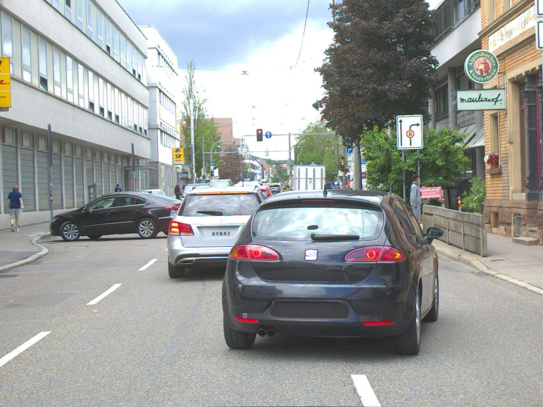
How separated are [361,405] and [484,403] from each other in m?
0.90

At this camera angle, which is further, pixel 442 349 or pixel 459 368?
pixel 442 349

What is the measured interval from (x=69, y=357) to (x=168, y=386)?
81.4 inches

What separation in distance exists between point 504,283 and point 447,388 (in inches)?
391

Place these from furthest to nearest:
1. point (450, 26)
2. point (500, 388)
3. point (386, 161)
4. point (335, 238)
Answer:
1. point (450, 26)
2. point (386, 161)
3. point (335, 238)
4. point (500, 388)

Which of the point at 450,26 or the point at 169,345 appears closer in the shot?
the point at 169,345

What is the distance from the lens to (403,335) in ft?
31.0

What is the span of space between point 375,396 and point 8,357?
4023mm

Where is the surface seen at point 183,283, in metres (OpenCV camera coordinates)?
(-1.38, 1.24, 18.34)

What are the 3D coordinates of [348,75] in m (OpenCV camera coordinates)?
(3.19, -5.30, 48.22)

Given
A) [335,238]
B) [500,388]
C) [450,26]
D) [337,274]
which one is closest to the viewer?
[500,388]

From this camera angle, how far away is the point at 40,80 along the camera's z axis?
47258mm

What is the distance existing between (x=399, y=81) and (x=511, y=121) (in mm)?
19458

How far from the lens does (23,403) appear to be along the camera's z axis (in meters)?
8.34

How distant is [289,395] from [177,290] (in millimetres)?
8856

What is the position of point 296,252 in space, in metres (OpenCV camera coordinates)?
(0.21, 0.40, 9.54)

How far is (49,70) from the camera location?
1926 inches

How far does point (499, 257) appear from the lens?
21717mm

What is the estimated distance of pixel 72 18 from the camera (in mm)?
53855

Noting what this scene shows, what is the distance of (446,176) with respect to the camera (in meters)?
41.4

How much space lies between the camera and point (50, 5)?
48.5m

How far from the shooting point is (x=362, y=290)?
9.34 meters

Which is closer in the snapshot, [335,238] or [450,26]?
[335,238]
